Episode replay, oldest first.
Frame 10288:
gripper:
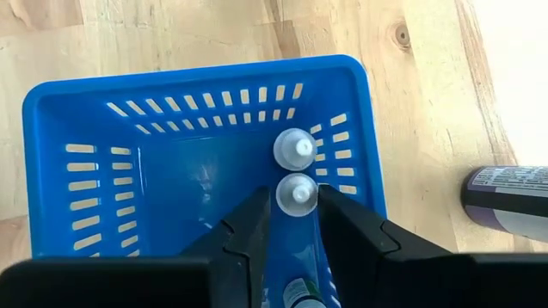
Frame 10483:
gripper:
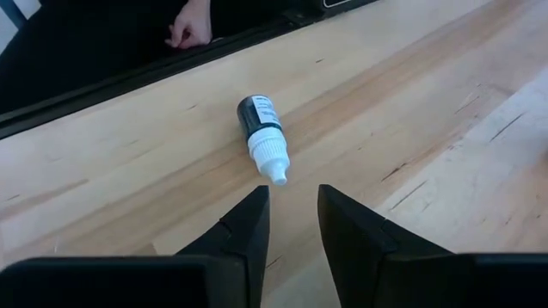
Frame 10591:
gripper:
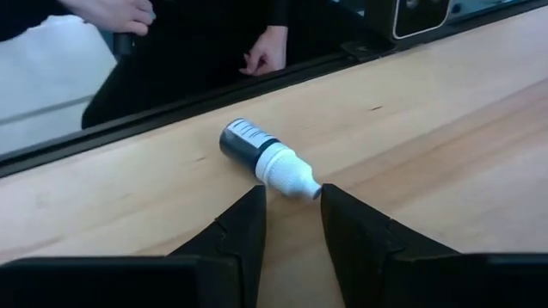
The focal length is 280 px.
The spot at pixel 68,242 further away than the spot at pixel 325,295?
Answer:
yes
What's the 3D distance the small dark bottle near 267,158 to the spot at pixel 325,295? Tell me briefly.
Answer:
Best guess: 0.050 metres.
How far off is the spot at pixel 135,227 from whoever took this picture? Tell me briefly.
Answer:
It's roughly 0.111 metres from the lens.
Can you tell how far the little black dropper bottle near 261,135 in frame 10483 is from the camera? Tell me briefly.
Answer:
Its depth is about 0.127 metres.
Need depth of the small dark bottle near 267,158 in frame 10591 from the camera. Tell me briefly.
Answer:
It's about 0.106 metres away.
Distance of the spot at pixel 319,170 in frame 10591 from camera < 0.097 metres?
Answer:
no
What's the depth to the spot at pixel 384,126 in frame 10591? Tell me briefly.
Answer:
The spot at pixel 384,126 in frame 10591 sits about 0.139 metres away.
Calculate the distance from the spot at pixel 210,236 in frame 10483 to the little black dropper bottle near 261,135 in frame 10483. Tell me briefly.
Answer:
~0.067 metres
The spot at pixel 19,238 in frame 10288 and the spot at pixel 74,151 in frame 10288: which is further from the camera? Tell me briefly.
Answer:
Probably the spot at pixel 19,238 in frame 10288.
